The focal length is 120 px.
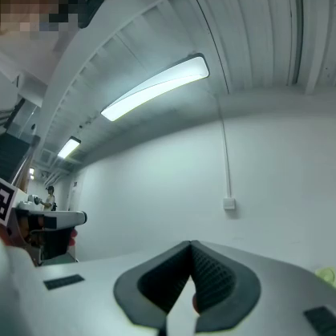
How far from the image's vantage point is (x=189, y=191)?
105.7cm

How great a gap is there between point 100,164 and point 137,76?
1736mm

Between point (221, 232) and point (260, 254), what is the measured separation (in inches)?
13.11

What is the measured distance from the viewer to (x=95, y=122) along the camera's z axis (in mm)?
1930

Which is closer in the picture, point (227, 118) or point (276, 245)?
point (276, 245)

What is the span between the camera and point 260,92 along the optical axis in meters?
1.005

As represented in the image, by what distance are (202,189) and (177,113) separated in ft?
3.605

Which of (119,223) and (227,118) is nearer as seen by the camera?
(227,118)

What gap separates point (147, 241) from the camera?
1.113 m

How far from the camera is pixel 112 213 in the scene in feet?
5.148

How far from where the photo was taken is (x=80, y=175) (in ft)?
9.274

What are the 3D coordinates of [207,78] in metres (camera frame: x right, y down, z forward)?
(0.398, -1.003, 1.137)

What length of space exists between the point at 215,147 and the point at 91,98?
174.4 cm

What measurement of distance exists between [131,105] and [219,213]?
1295 mm

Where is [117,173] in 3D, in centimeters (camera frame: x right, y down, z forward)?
(-77.0, 7.6, 181.8)

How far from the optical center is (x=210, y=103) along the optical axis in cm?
132.6

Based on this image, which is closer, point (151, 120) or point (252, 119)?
point (252, 119)

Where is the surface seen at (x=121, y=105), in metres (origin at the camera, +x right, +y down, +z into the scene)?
(-0.485, -0.638, 1.176)

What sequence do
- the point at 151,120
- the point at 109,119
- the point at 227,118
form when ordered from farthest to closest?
the point at 151,120 → the point at 109,119 → the point at 227,118

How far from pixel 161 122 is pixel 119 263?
1924mm

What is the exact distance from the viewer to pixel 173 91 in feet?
4.494

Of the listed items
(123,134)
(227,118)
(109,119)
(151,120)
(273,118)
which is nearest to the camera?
(273,118)

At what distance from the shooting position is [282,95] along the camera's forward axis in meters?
0.849
